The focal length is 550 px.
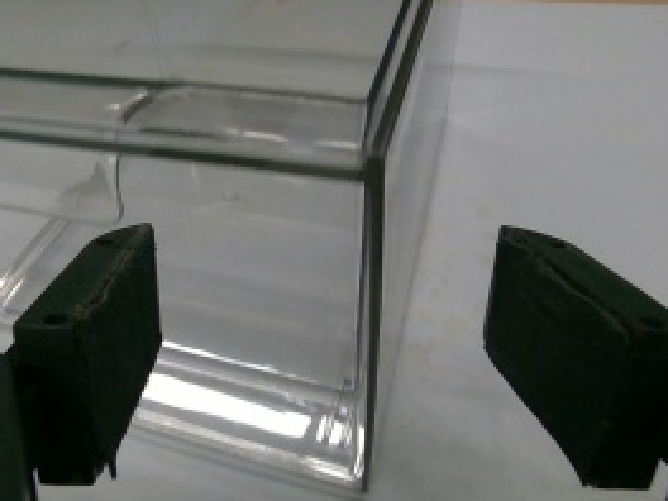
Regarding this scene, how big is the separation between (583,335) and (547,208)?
15.8cm

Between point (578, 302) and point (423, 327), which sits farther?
point (423, 327)

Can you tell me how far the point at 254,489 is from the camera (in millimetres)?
151

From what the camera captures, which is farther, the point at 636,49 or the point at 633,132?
the point at 636,49

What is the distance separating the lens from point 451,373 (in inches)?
6.95

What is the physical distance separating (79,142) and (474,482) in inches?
5.22

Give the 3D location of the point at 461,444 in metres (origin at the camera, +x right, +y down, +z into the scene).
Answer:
(0.036, 0.055, 0.161)

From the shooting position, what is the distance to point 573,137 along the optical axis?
25.8 cm

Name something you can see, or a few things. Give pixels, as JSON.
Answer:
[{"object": "box", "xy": [249, 196]}]

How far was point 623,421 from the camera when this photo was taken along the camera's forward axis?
75mm

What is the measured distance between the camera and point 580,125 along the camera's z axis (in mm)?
265

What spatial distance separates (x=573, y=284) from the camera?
0.08m

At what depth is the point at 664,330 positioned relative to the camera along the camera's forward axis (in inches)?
2.78

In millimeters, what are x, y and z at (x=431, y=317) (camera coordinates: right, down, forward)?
(32, 23, 191)

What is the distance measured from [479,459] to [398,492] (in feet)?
0.08

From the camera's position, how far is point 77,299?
0.07 metres

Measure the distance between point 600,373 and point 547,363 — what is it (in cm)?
1.1
